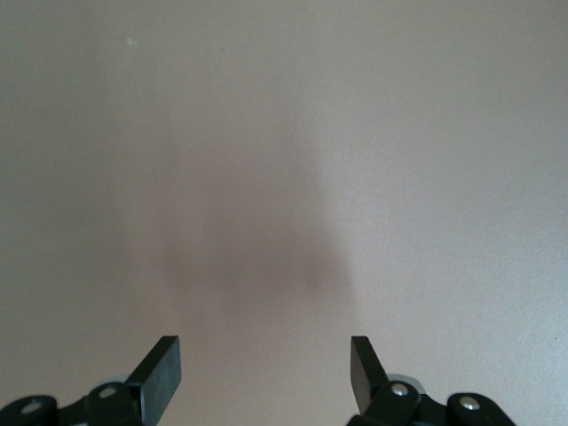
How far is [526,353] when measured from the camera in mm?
225

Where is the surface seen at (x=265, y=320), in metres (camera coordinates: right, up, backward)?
(-0.014, -0.070, -0.233)

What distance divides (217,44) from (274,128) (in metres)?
0.067

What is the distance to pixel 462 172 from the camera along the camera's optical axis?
0.221 meters

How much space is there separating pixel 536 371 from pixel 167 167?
28.0cm

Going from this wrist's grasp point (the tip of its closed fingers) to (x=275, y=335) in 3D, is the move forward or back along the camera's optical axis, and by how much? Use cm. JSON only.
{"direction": "forward", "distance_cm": 6.8}

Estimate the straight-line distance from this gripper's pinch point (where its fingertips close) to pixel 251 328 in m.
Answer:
0.072

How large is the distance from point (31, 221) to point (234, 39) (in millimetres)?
188

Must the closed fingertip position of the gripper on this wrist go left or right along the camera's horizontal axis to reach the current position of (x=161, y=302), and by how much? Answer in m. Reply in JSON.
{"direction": "left", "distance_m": 0.076}

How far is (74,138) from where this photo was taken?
23.4cm

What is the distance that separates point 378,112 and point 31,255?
10.11 inches

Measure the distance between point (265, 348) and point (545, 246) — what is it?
0.195 metres

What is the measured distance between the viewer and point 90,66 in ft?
0.757

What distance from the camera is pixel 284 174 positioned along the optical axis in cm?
22.8

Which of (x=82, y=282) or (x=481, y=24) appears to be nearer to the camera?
(x=481, y=24)

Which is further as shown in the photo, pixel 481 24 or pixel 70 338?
pixel 70 338

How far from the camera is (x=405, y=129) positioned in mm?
222

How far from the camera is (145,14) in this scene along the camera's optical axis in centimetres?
22.7

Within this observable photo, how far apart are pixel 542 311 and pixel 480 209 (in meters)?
0.079

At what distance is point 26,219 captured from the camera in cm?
23.8

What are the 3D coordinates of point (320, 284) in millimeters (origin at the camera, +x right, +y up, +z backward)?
(23, -45, -230)

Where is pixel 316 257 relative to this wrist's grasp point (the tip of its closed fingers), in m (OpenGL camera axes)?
(0.030, 0.035, -0.065)

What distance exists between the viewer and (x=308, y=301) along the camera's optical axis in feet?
0.756

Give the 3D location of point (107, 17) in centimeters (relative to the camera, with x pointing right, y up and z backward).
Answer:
(-12.0, 13.4, -22.9)
